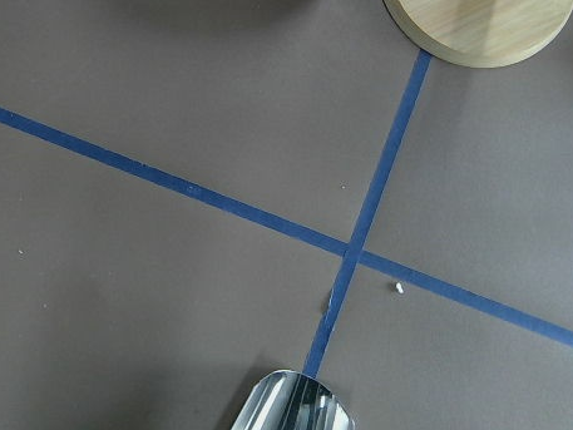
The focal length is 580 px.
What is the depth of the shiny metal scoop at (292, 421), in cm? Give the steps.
Actual size: about 7.9 cm
Edge pixels: (236, 421), (352, 421)
Size in pixels = 352 - 236 = 116 px
Depth = focal length * actual size / size in pixels = 580 * 7.9 / 116 = 39.5 cm
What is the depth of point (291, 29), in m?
0.424
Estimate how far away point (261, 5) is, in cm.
42.6
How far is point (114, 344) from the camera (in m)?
0.393
